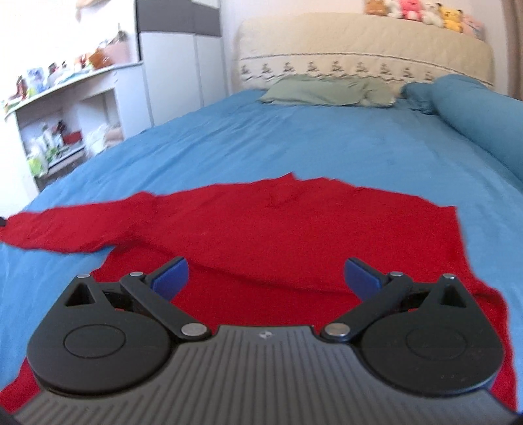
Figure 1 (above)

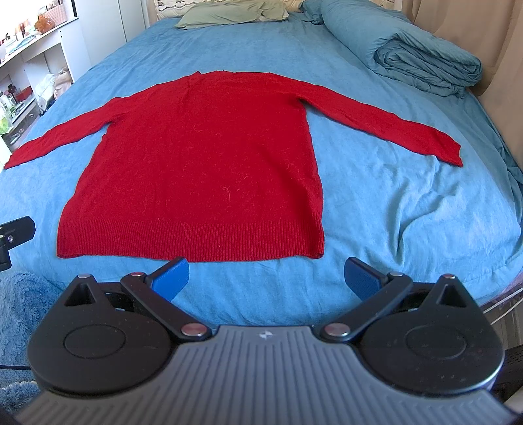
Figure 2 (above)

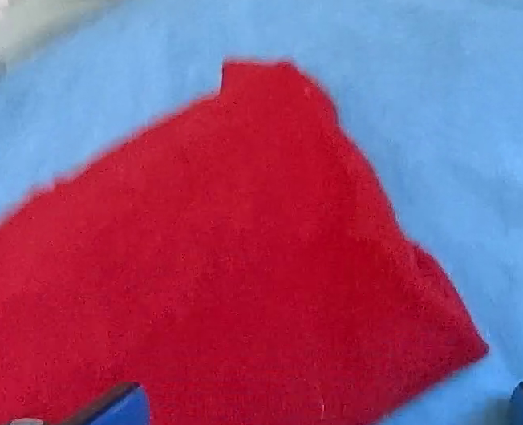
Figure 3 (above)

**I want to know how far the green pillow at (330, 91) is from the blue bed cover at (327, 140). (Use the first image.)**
Somewhere around 63.3cm.

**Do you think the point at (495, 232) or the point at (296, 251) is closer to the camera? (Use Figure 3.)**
The point at (495, 232) is closest.

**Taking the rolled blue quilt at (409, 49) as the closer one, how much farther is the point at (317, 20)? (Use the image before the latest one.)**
The gap is 63.2cm.

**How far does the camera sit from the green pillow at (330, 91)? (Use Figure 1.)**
That's 108.0cm.

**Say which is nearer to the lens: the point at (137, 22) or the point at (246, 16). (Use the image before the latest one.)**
Going with the point at (246, 16).

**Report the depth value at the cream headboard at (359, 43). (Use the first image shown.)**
That's 119.7cm.

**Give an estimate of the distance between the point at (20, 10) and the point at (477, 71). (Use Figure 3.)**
About 124.6cm, straight-line.

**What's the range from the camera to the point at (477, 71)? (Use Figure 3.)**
Around 25.3cm.

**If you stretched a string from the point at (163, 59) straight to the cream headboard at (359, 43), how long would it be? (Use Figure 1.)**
roughly 119.3cm

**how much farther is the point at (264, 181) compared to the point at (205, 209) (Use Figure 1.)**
The gap is 6.7cm.

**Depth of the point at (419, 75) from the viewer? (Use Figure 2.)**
Roughly 59.9cm.

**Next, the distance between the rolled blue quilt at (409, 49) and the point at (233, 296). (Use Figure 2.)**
Around 83.8cm.

